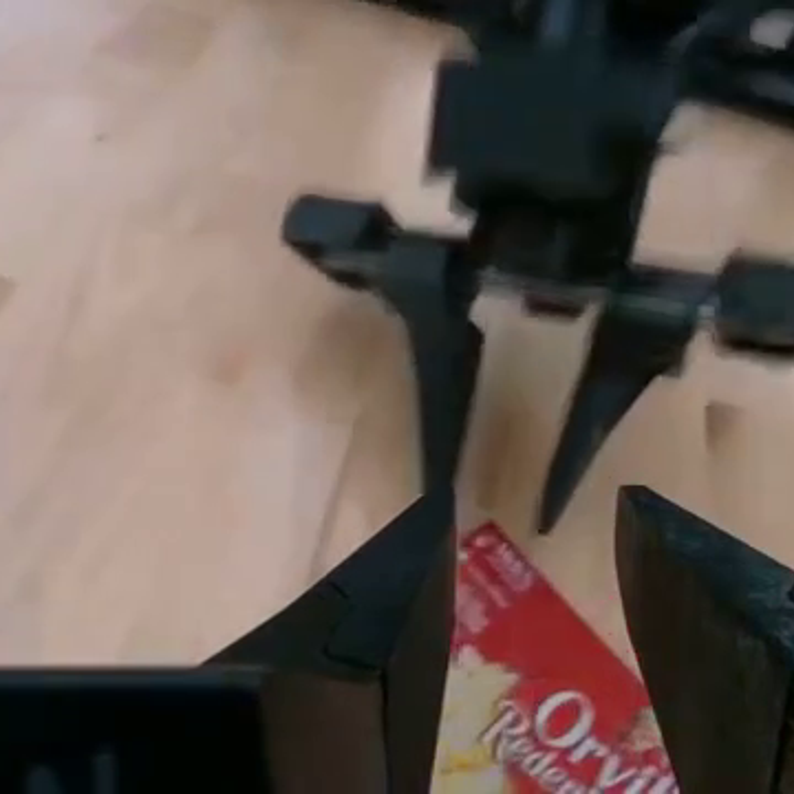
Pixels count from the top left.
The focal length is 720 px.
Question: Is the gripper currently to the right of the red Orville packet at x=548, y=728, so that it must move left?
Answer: no

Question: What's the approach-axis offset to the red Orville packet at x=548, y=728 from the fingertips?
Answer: 0.062 m

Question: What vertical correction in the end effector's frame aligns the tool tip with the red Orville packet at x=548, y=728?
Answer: down: 0.100 m

